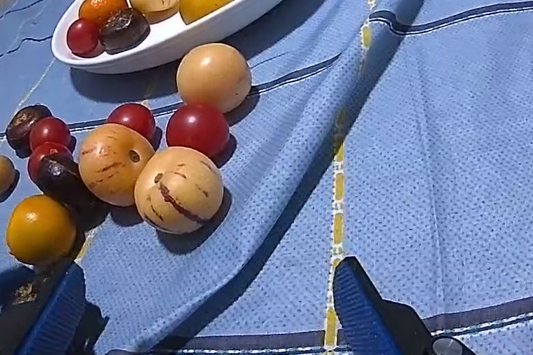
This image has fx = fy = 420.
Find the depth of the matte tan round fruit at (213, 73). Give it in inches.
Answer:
8.5
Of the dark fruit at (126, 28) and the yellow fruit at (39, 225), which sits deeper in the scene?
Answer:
dark fruit
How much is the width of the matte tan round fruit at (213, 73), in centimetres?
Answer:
4.0
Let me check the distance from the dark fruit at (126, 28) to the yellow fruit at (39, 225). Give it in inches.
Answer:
7.2
